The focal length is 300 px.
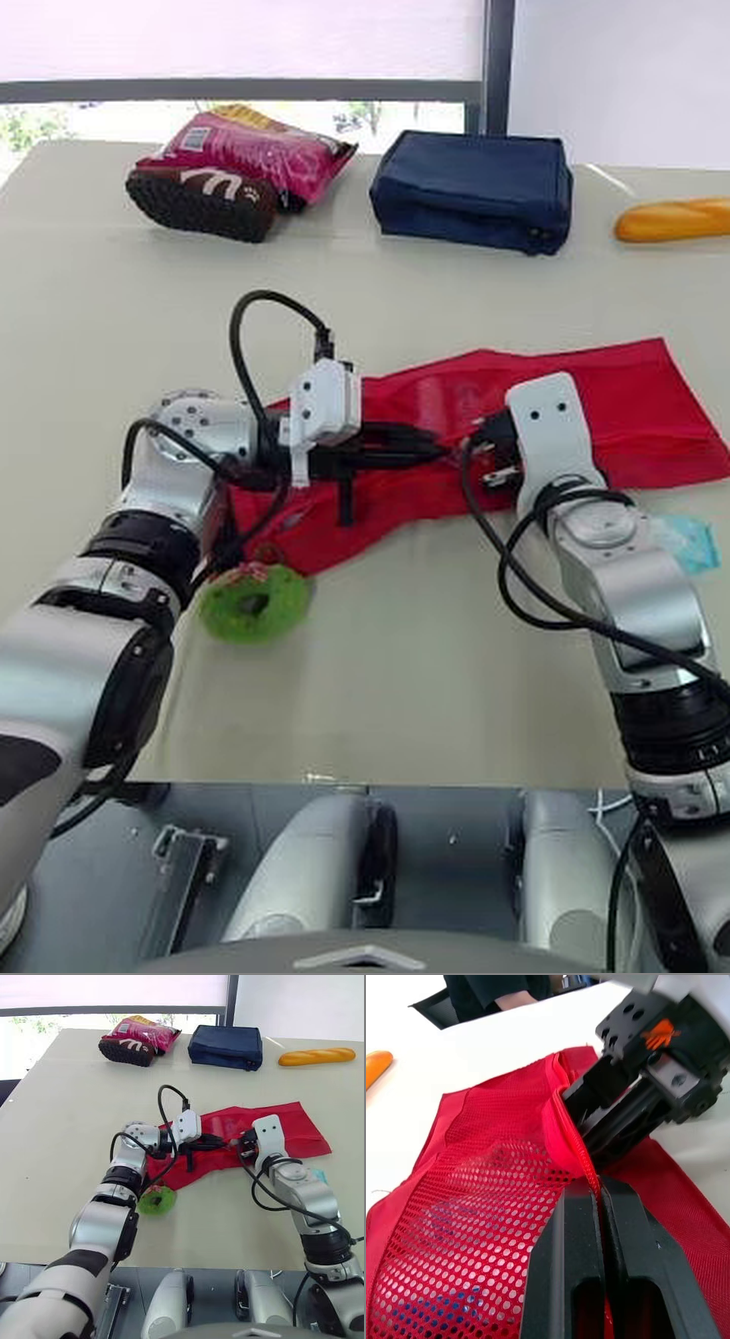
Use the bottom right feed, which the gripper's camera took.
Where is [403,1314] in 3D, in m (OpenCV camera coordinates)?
(-0.057, 0.063, 0.120)

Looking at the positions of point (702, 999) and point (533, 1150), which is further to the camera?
point (533, 1150)

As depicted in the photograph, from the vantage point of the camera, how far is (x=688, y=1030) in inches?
4.56

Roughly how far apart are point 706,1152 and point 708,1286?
9.2 centimetres

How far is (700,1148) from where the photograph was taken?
0.174m

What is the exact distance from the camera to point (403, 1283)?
0.432 ft

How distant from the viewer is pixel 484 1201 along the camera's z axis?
0.147 m

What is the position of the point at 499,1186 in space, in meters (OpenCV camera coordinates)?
(-0.024, 0.015, 0.151)

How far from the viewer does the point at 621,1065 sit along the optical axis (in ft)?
0.464

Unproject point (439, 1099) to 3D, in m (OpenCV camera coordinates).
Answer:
(-0.127, -0.067, 0.356)

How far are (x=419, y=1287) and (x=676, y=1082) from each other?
0.451 feet

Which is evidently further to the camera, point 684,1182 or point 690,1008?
point 684,1182

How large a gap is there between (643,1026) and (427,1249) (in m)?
0.137

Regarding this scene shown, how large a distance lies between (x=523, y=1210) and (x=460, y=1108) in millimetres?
154

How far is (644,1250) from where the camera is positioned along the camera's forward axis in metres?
0.060

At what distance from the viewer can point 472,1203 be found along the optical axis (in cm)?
15.0

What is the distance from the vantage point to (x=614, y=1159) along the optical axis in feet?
0.497

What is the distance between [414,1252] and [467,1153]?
72 mm

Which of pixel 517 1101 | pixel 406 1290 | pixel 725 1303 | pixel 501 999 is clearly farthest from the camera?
pixel 501 999

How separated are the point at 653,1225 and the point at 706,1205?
0.293 ft

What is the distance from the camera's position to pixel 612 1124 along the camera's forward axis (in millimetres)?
144

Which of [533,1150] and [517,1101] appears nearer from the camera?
[533,1150]

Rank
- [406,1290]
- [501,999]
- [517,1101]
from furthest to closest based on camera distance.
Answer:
[501,999], [517,1101], [406,1290]
